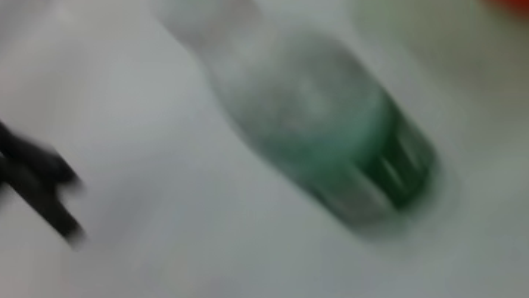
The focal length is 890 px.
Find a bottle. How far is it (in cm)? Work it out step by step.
Position in the image: (298, 98)
Endpoints: (242, 135), (337, 40)
Span in pixels = sqrt((337 - 242)^2 + (135 - 40)^2) = 134 px
Real span ≈ 6.0 cm
Depth = focal length * real span / span in pixels = 890 * 6.0 / 134 = 39.9 cm
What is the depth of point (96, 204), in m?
0.599
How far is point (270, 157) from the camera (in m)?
0.373
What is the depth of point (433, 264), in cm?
42.0
